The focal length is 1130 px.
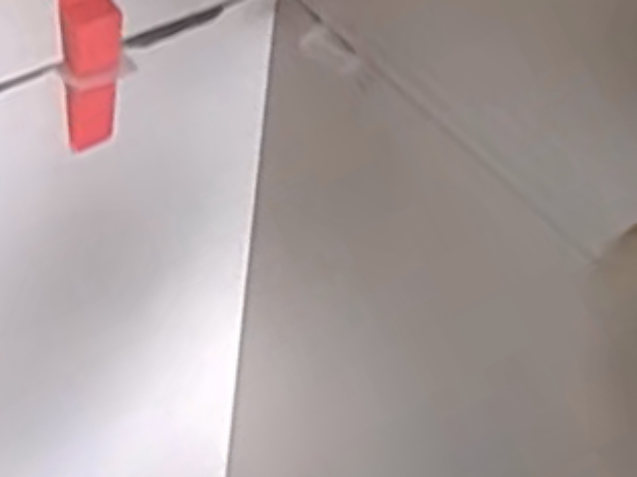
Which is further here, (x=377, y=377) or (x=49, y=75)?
(x=377, y=377)

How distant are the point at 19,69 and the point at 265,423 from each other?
1.723 ft

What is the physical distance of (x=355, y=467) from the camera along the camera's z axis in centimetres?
91.8

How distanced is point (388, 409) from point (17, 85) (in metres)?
0.522

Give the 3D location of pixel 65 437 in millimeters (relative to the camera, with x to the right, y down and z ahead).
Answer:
(-140, 110, 627)

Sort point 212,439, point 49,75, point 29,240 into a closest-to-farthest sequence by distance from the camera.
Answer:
point 49,75
point 29,240
point 212,439

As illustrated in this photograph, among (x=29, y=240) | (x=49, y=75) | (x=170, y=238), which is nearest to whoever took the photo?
(x=49, y=75)

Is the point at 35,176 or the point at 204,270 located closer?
the point at 35,176

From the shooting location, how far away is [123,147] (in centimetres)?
52.4

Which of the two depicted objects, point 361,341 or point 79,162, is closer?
point 79,162

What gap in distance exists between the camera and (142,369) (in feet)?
2.055

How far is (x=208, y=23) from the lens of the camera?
1.668ft

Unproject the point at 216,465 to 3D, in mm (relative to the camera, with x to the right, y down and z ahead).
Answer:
(-71, 158, 786)

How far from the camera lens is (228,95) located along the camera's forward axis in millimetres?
544

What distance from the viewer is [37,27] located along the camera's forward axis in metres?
0.450

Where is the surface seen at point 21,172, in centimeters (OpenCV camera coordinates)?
(-13.0, -2.9, 49.2)

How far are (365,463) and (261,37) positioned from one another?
18.65 inches

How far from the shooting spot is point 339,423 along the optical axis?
0.919 meters

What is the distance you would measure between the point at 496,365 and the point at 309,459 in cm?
17.2

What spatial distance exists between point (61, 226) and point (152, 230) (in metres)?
0.054

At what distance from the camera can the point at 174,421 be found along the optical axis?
2.258ft

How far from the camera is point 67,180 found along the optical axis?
1.684 ft

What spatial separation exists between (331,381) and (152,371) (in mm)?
305
